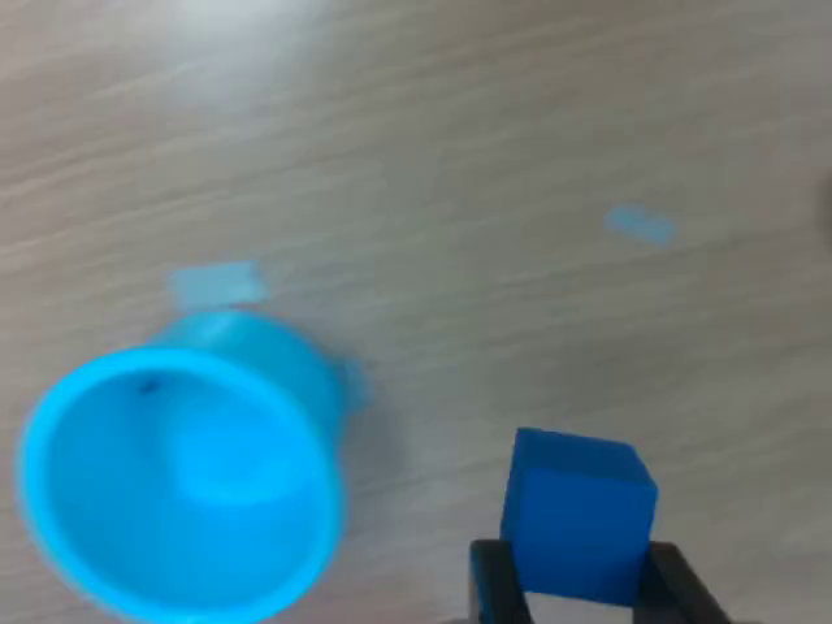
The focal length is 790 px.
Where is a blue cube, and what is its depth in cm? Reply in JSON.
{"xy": [581, 494], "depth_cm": 15.2}
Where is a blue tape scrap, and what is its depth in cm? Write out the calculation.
Pixel: (631, 220)
Opposite edges: (610, 211), (673, 235)
Size in pixels = sqrt((673 - 610)^2 + (235 - 211)^2) = 67 px
Physical size: about 2.5 cm
Distance from the camera = focal length * physical size / size in pixels = 790 * 2.5 / 67 = 29.5 cm
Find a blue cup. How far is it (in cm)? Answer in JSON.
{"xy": [180, 490], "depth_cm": 32.1}
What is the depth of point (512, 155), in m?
0.283
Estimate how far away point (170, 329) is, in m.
0.294
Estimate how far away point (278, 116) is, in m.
0.282
